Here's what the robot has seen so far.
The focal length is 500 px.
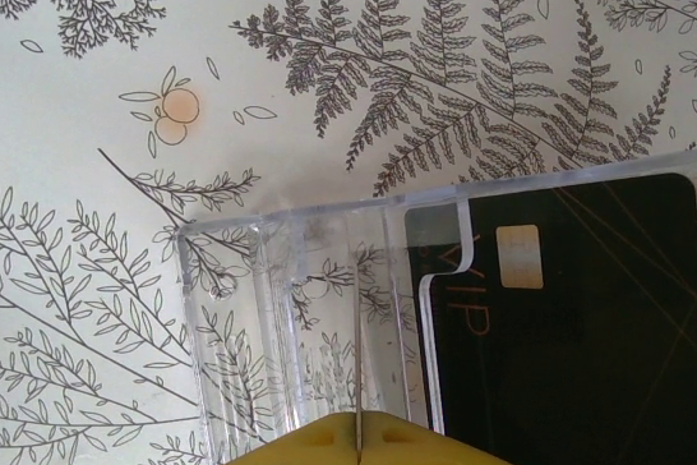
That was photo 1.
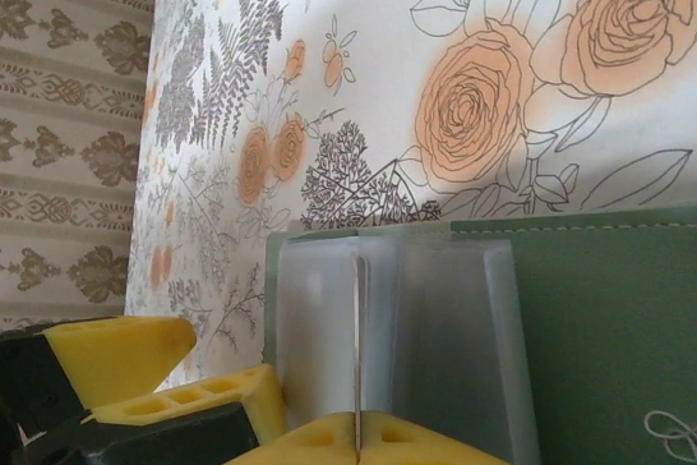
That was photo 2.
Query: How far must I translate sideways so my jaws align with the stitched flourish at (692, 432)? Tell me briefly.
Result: Probably 51mm to the right.
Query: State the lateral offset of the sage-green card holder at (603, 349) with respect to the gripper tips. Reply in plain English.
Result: 43mm to the right to line up with the sage-green card holder at (603, 349).
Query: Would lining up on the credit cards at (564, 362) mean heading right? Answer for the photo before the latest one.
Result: yes
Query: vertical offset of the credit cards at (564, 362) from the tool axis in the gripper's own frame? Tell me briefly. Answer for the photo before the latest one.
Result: 21mm up in the wrist view.
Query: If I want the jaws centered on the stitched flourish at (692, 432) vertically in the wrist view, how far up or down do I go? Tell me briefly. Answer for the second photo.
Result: Just 14mm up.
